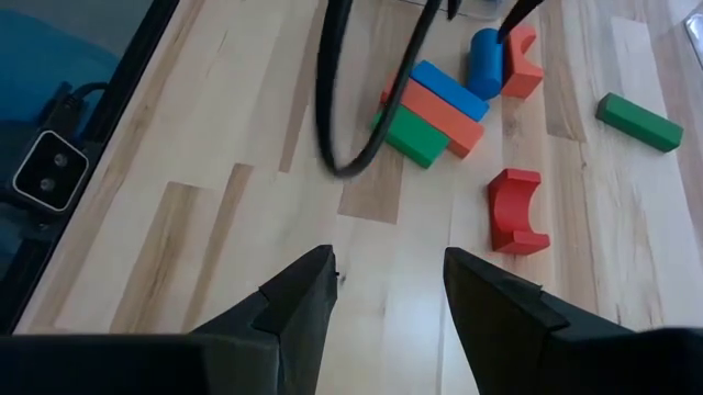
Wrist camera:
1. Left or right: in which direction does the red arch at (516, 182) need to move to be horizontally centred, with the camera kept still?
Left
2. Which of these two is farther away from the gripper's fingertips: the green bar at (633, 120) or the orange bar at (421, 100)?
The green bar
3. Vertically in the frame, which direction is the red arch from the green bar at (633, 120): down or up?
Down
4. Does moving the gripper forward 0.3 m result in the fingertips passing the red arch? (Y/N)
Y
